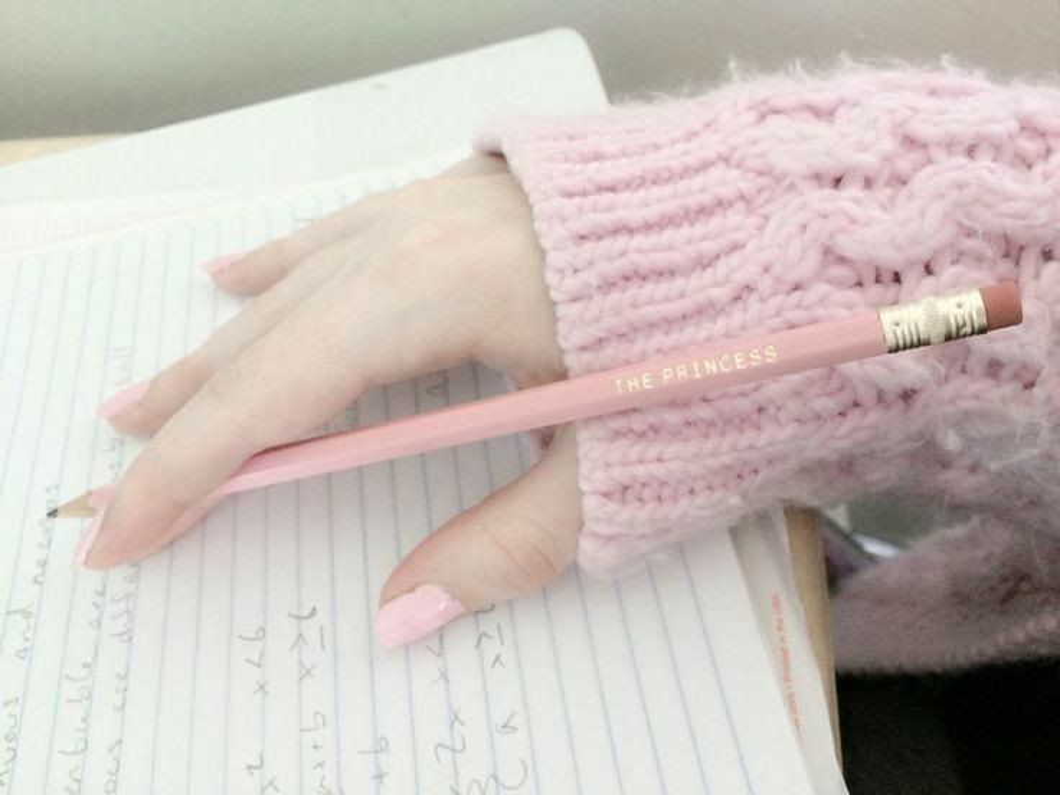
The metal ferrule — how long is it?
0.7 inches
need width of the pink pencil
0.3 inches
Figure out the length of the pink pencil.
7.1 inches
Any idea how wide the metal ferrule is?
0.3 inches
